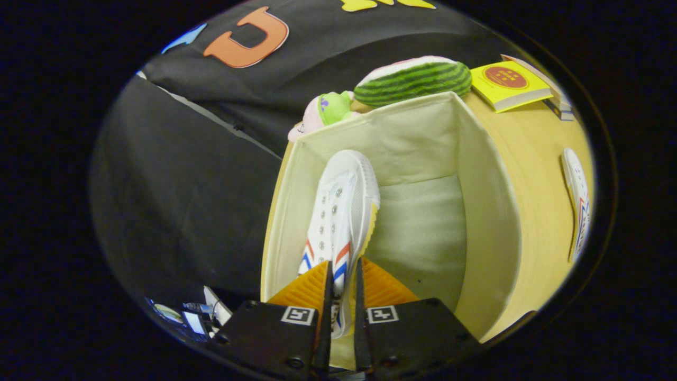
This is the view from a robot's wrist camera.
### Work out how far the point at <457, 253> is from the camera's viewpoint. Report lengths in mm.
183 mm

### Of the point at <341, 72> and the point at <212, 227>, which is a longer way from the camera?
the point at <212, 227>

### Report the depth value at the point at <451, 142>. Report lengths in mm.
175 mm

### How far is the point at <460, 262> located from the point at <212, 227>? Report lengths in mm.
894 mm

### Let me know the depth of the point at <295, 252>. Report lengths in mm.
191 mm

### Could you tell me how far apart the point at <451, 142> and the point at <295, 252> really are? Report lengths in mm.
251 mm

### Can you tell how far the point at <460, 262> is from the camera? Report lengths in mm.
174 mm

